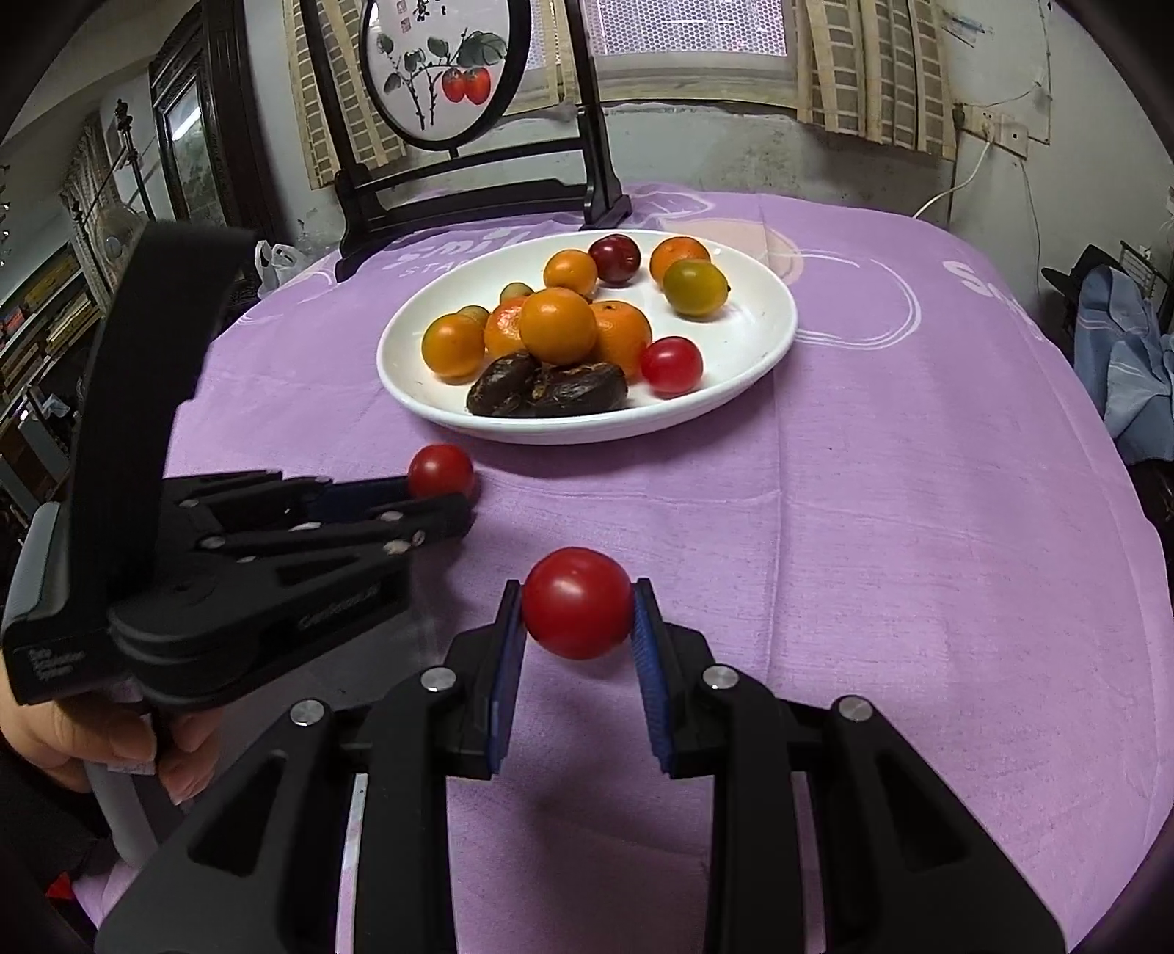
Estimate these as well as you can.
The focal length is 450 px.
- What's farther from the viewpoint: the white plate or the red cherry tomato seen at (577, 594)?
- the white plate
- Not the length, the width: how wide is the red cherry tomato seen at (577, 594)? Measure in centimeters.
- ~2.8cm
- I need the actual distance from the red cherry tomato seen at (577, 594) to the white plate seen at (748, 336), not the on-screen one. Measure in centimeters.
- ~20.7cm
